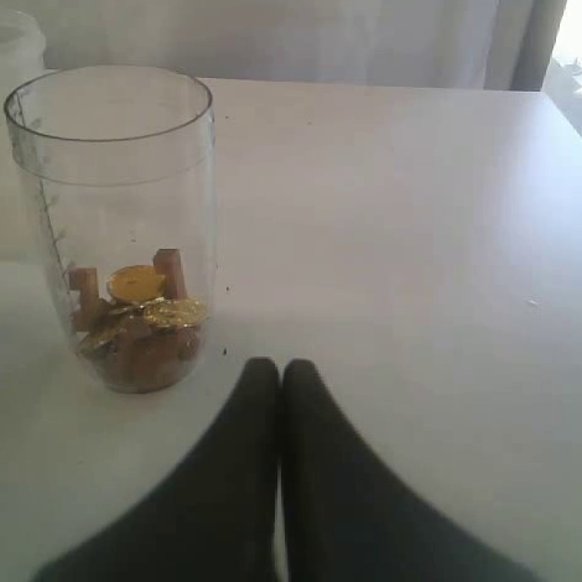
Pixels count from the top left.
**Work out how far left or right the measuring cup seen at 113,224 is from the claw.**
Left: 68 millimeters

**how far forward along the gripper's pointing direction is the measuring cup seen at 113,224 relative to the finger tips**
150 millimeters

